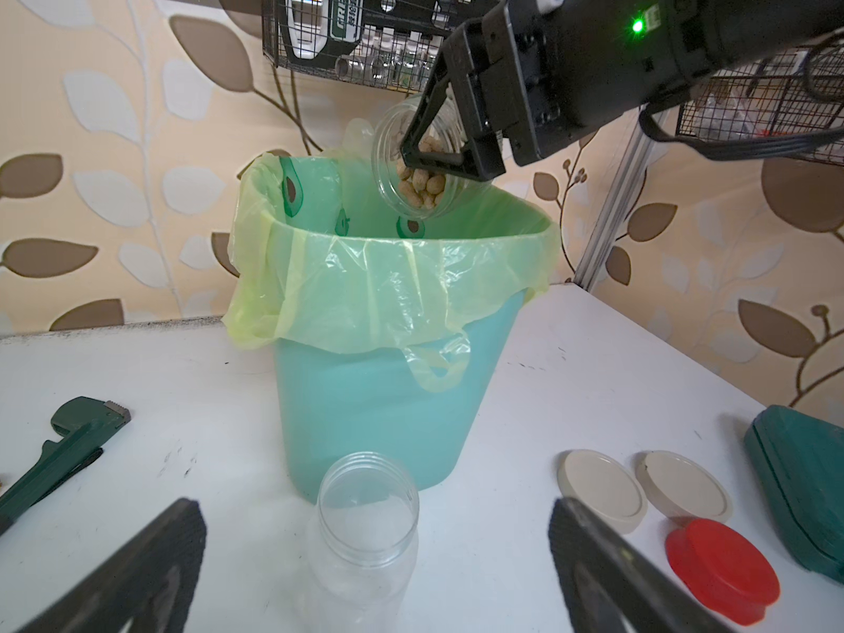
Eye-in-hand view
Looking down the gripper's axis, the fingertips are behind the mint-green bin at x=381, y=411 by 0.142 m.
The left-right offset of the mint-green bin at x=381, y=411 with respect to the end effector is 0.003 m to the right.
